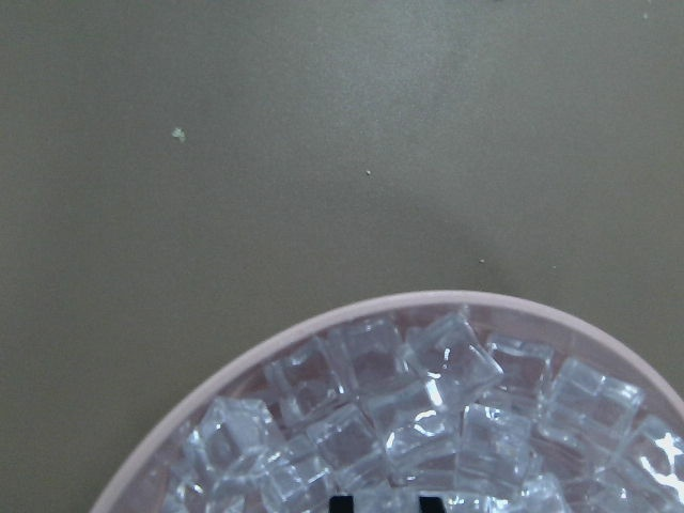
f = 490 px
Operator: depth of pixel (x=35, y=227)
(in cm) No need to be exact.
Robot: around 20 cm
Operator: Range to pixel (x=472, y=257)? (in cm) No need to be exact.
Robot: around 24 cm
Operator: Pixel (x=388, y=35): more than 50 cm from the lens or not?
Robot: no
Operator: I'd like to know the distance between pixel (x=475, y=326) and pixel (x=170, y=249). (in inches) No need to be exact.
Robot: around 5 in
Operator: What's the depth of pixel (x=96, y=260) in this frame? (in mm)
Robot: around 203 mm
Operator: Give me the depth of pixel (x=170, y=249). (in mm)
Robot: around 210 mm
